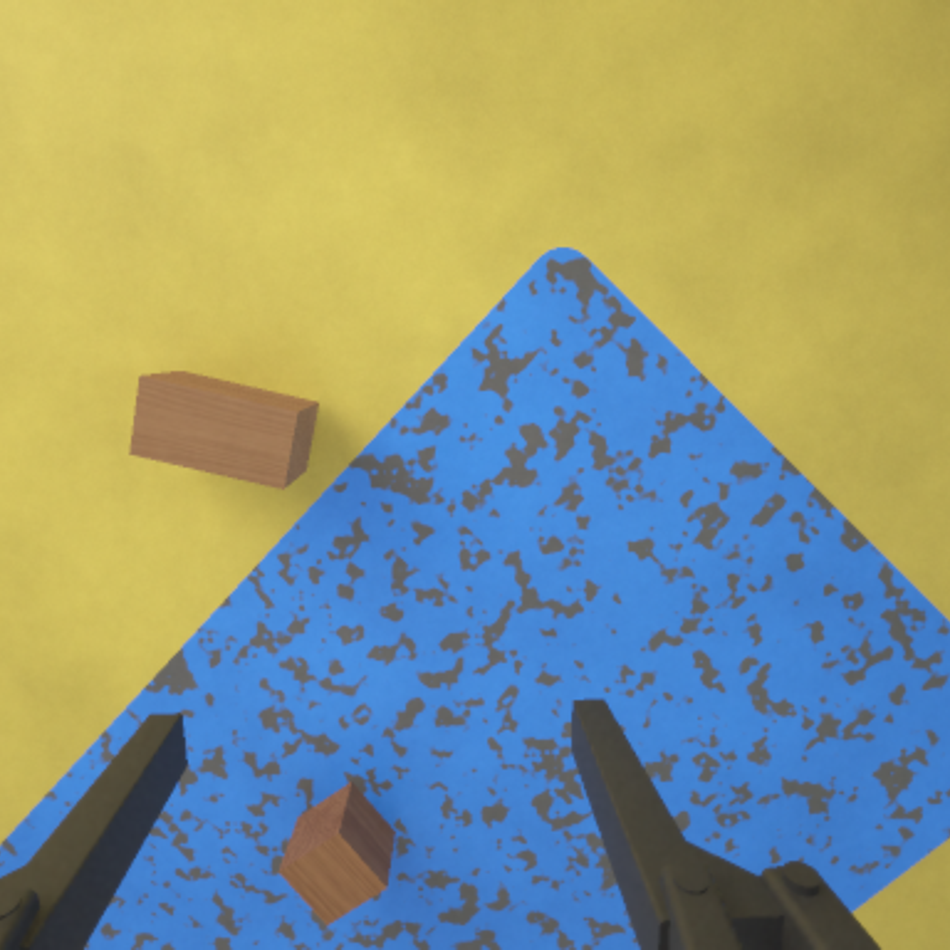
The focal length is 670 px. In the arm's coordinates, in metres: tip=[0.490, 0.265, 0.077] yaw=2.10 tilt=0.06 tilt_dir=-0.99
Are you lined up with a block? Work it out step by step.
Block: at (223, 429)
Where the gripper would land: (420, 550)
Error right in the picture ≈ -0.061 m
Error up in the picture ≈ 0.052 m
Picture right, in the arm's axes = (cos(yaw), sin(yaw)) = (cos(2.10), sin(2.10)) = (-0.505, 0.863)
Picture up, in the arm's axes = (-sin(yaw), cos(yaw)) = (-0.863, -0.505)
Move = error right × picture right + error up × picture up = -0.061 × (-0.505, 0.863) + 0.052 × (-0.863, -0.505) = (-0.014, -0.079) m
Goal = tip + move = (0.490, 0.265) + (-0.014, -0.079) = (0.476, 0.186) m
Distance to move = √((-0.014)² + (-0.079)²) = 0.080 m
Lined up (within 0.02 m)? 0.080 ≥ 0.02, so no
